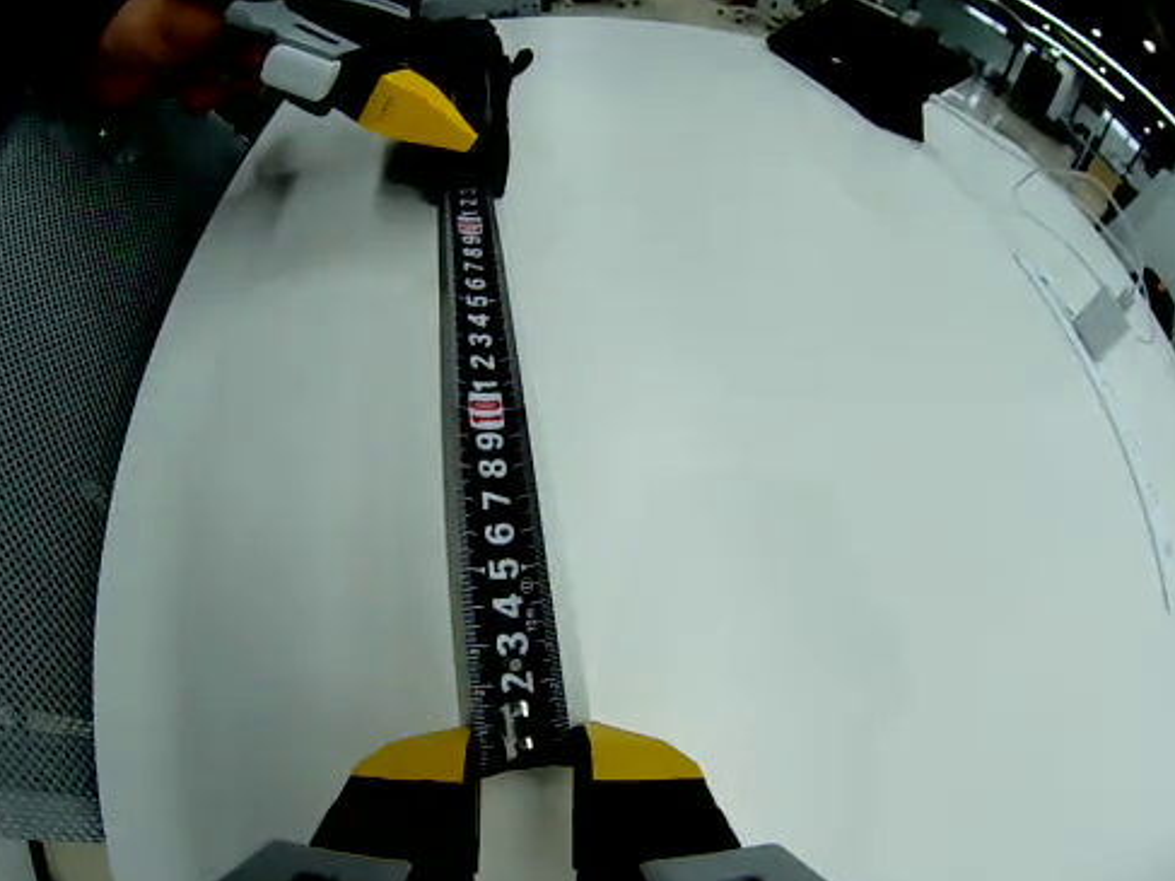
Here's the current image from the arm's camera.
(1) Measure the width of the tape measure from the image.
Solution: 0.023 m
